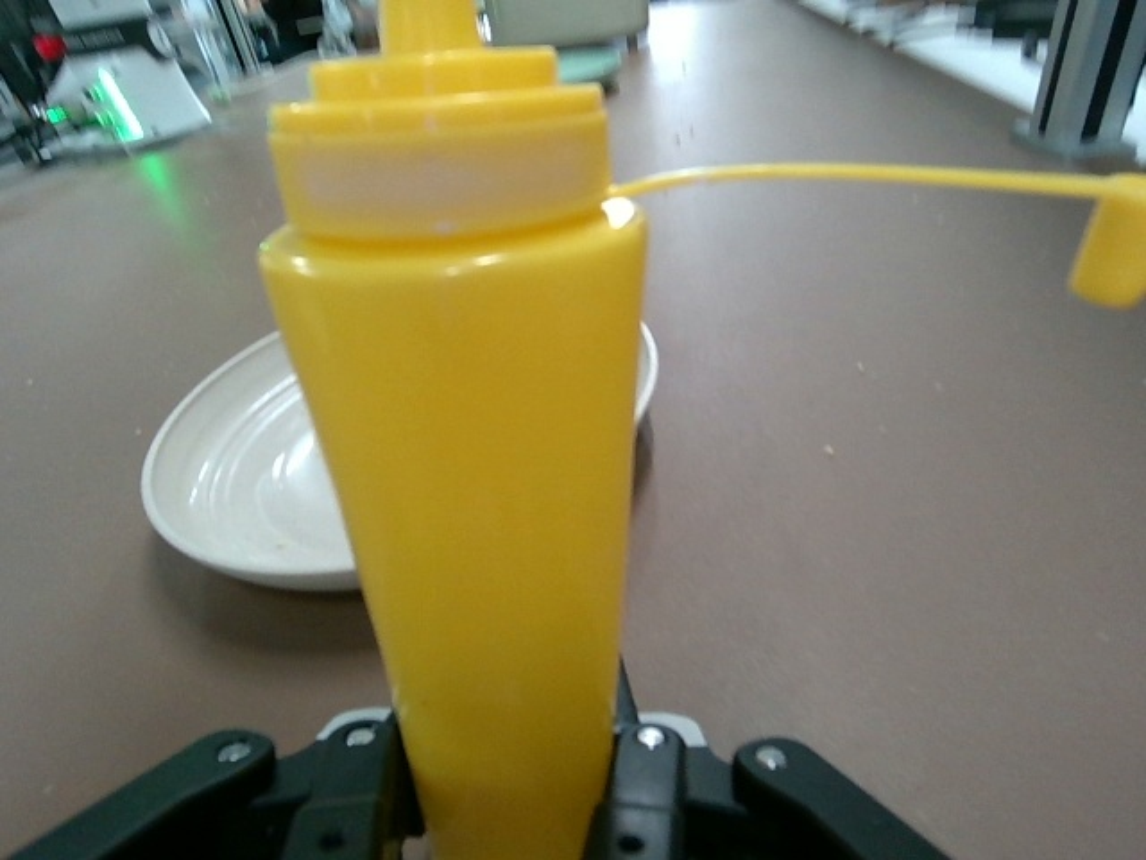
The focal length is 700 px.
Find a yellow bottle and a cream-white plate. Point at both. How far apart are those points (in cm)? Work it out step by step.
Yellow bottle: at (455, 260), depth ≈ 6.3 cm
Cream-white plate: at (237, 488), depth ≈ 26.1 cm
Gap across the image ≈ 12.3 cm
Depth gap = 26.1 - 6.3 = 19.8 cm
Distance = sqrt(gap across the image^2 + depth gap^2) = sqrt(12.3^2 + 19.8^2) = 23.3 cm
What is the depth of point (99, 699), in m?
0.202
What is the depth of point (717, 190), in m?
0.482
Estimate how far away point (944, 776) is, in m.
0.153
